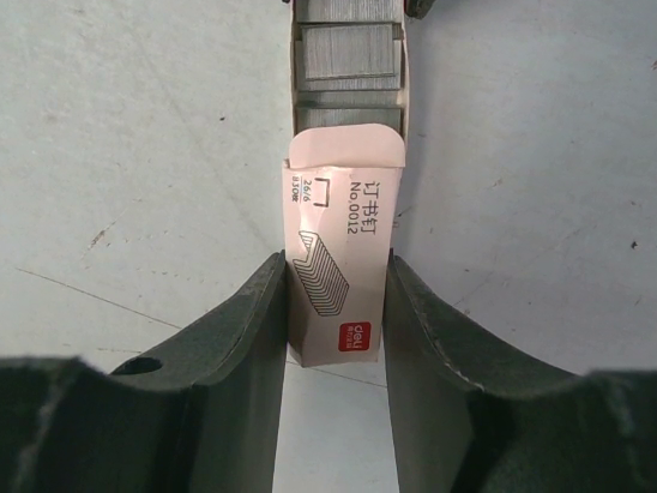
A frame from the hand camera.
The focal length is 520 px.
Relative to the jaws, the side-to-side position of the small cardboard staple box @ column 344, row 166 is 0.3 cm right.
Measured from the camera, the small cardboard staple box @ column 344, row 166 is 12.5 cm away.
